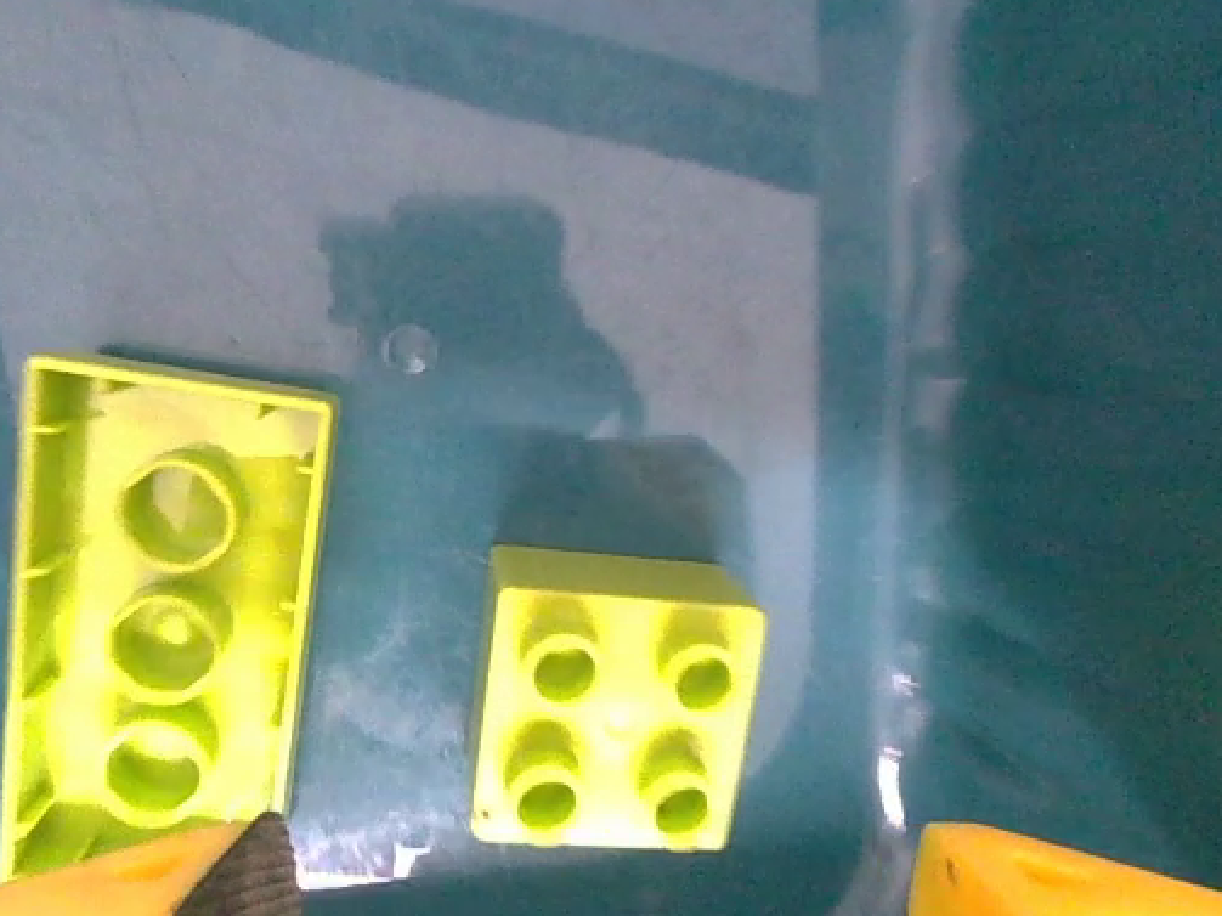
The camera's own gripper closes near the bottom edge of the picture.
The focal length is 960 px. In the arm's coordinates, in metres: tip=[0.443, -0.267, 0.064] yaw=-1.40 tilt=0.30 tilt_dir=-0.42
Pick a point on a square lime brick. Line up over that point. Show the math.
Square lime brick: pixel (618, 732)
Spot straight below the gripper: (571, 797)
Gap right in the image ≈ 0.005 m
Gap up in the image ≈ 0.007 m
Image right, in the arm's axes = (cos(yaw), sin(yaw)) = (cos(-1.40), sin(-1.40)) = (0.170, -0.985)
Image up, in the arm's axes = (-sin(yaw), cos(yaw)) = (0.985, 0.170)
Move = gap right × image right + gap up × image up = 0.005 × (0.170, -0.985) + 0.007 × (0.985, 0.170) = (0.008, -0.004) m
New position = tip + move = (0.443, -0.267) + (0.008, -0.004) = (0.451, -0.271) m
Distance to move = √(0.008² + (-0.004)²) = 0.009 m
Lined up before moving (within 0.02 m)? 0.009 < 0.02, so yes
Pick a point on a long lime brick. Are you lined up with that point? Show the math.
Long lime brick: pixel (163, 620)
Spot straight below the gripper: (571, 797)
Gap right in the image ≈ -0.046 m
Gap up in the image ≈ 0.020 m
Image right, in the arm's axes = (cos(yaw), sin(yaw)) = (cos(-1.40), sin(-1.40)) = (0.170, -0.985)
Image up, in the arm's axes = (-sin(yaw), cos(yaw)) = (0.985, 0.170)
Move = gap right × image right + gap up × image up = -0.046 × (0.170, -0.985) + 0.020 × (0.985, 0.170) = (0.012, 0.049) m
New position = tip + move = (0.443, -0.267) + (0.012, 0.049) = (0.455, -0.218) m
Distance to move = √(0.012² + 0.049²) = 0.050 m
Lined up (within 0.02 m)? 0.050 ≥ 0.02, so no
